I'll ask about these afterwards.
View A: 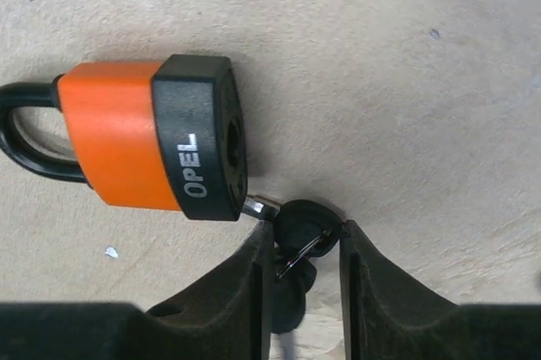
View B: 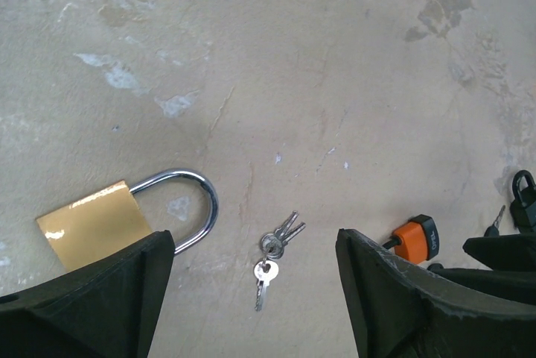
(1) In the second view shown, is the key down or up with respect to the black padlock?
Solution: down
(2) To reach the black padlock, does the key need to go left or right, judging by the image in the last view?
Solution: right
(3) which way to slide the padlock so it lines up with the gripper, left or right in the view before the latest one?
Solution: right
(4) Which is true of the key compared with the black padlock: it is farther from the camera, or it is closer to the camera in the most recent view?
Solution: closer
